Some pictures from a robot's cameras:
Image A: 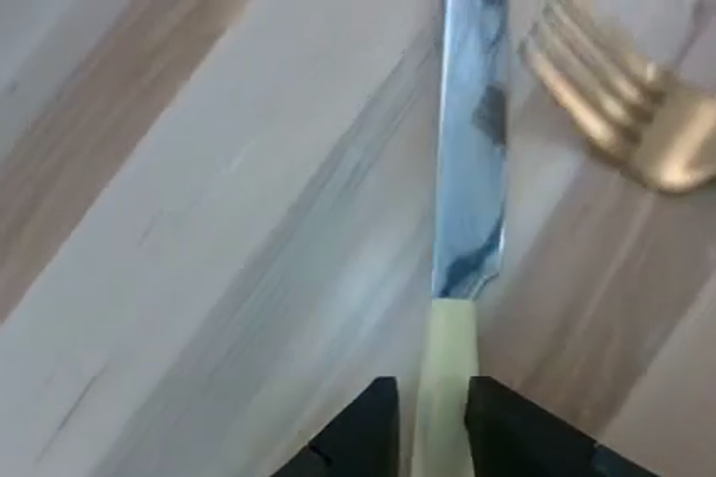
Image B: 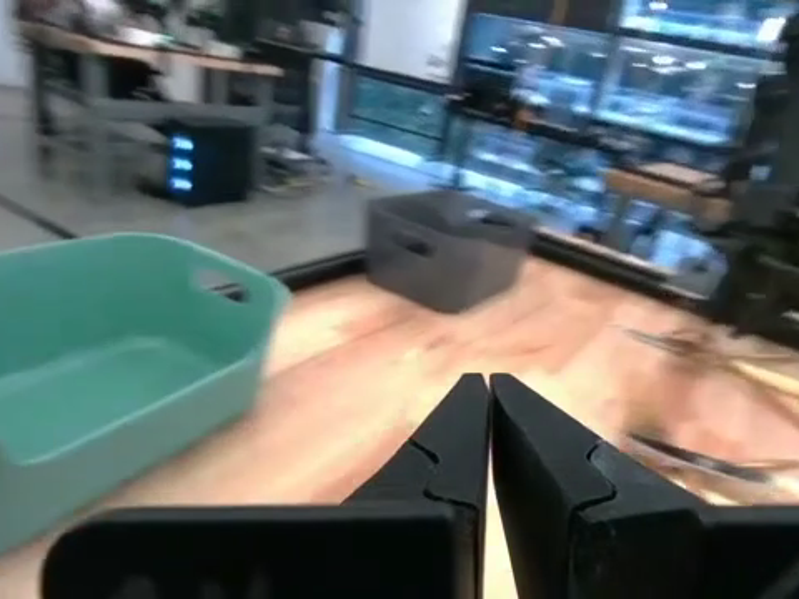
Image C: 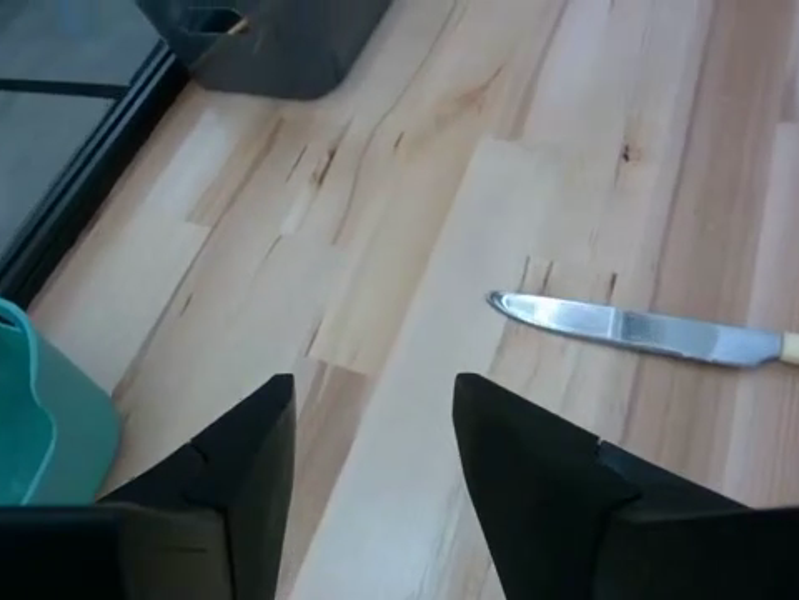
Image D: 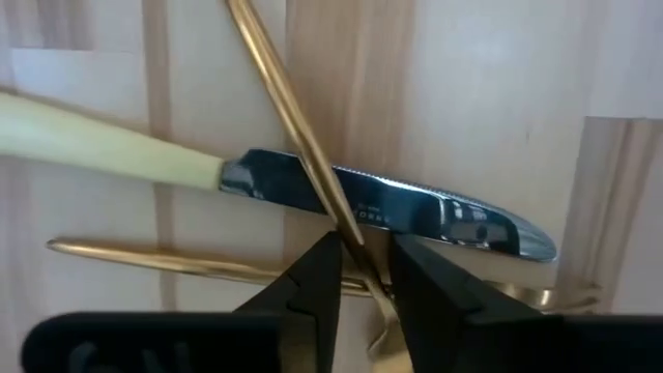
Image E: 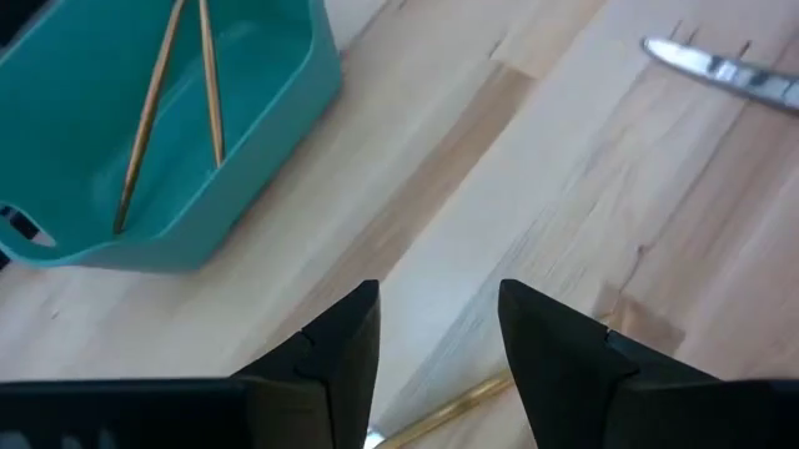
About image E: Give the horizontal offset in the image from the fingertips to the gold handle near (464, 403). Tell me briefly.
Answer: Something like 19 mm right.
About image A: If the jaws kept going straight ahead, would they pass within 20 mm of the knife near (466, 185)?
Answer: no
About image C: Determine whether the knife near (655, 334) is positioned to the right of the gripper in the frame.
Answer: yes
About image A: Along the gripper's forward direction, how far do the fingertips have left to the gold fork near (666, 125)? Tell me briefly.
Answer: Around 35 mm to go.
